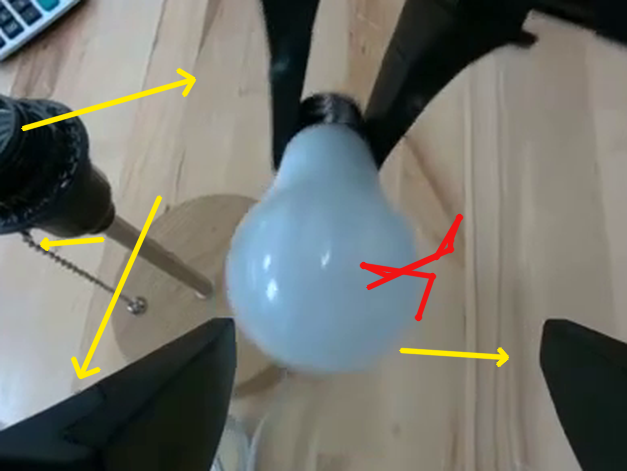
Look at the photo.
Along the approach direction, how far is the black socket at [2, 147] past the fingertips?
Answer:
7.3 centimetres
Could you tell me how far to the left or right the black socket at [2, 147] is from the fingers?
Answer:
12.2 centimetres to the left
